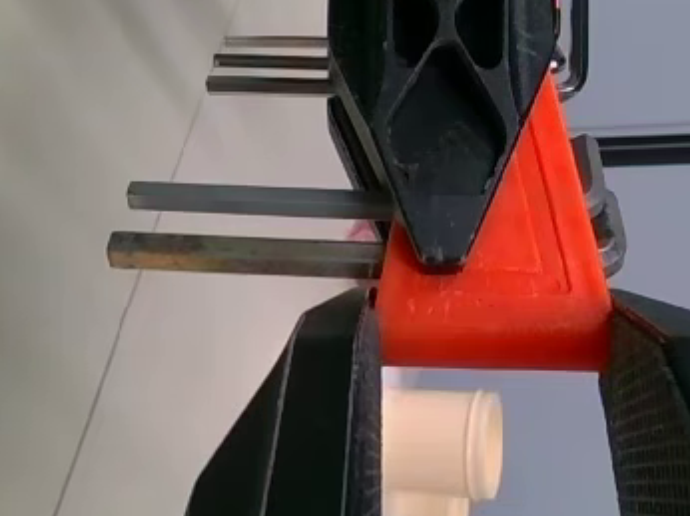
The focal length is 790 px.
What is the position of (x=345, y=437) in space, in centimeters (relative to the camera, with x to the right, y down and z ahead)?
(0.0, 1.5, 6.6)

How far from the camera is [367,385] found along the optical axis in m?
0.079

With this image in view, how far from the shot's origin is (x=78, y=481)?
24.9cm

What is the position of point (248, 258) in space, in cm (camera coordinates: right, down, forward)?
(-1.3, 0.0, 11.0)

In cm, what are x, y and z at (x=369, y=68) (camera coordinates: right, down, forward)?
(0.3, -2.3, 9.5)

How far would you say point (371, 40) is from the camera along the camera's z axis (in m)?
0.094

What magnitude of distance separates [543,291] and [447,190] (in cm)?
1.7

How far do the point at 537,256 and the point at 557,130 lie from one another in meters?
0.031

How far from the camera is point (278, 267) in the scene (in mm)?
110

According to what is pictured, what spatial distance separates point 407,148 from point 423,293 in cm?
1.8

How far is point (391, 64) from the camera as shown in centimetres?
9.4

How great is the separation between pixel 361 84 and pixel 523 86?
0.020 meters

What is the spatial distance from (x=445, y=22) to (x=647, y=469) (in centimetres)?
5.5

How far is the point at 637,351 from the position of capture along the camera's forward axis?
8.0 centimetres

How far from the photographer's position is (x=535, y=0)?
0.095 metres

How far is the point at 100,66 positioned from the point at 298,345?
0.673ft

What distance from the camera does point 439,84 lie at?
96 millimetres

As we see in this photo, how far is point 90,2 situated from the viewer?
25.0 cm
